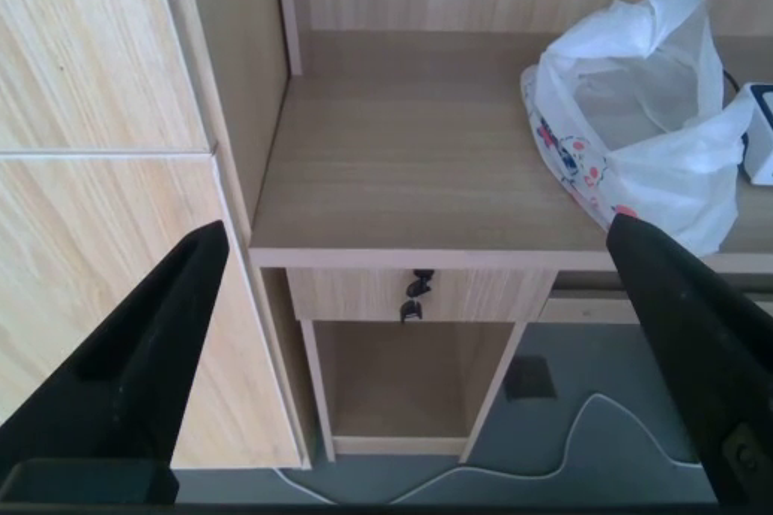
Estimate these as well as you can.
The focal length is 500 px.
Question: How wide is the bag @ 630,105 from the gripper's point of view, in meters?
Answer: Probably around 0.205 m.

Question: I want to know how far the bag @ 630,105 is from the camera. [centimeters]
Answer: Close to 61.3 cm.

